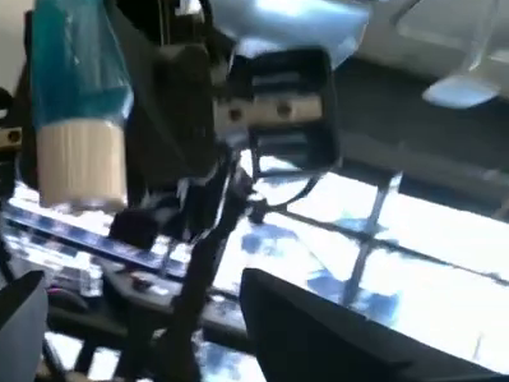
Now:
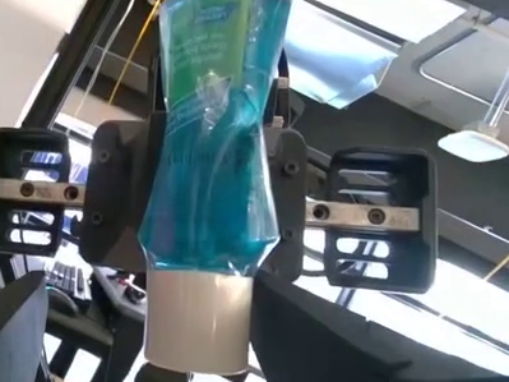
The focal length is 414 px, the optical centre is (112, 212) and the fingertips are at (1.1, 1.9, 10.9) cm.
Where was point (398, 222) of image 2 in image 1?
[304, 112]
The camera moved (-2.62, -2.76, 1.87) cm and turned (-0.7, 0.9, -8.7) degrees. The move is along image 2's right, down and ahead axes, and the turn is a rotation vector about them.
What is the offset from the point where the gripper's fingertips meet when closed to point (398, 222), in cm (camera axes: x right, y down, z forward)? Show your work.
In image 1: (304, 112)
Lens distortion: small
Without the rotation = (304, 112) rotated by (0.7, -0.9, 8.7) degrees = (310, 137)
Disparity in x = 310 - 398 = -88 px
Pixels from centre = 310 - 112 = 198 px
Depth = (focal length · move right - pixels from centre · move ahead) / disparity = (414 · (-2.62) - 198 · 1.87) / (-88) = (-1084.68 - 370.26) / (-88) = -1454.94 / (-88) = 16.5 cm
Right of the camera = (x - centre x) · depth / focal length = (398 - 112) · 16.5 / 414 = 11.4 cm
Down from the camera = (y - centre y) · depth / focal length = (222 - 212) · 16.5 / 414 = 0.4 cm
Offset = (right, down, depth) - fingertips = (11.4, 0.4, 16.5) - (1.1, 1.9, 10.9) = (10.3, -1.5, 5.6) cm
Between the fingers? no
